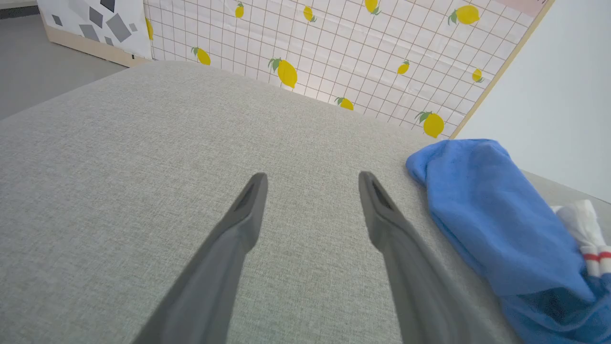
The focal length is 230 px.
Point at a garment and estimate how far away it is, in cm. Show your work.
Position in the image: (506, 232)
Edges: (477, 273), (554, 215)
Span in pixels = √((554 − 477)² + (273 − 215)²) = 96 px
Actual span ≈ 7.4 cm
Depth = focal length × actual span ÷ span in pixels = 230 × 7.4 ÷ 96 = 17.7 cm
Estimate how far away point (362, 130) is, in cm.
34.6
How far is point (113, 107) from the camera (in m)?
0.25
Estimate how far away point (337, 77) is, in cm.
84.6
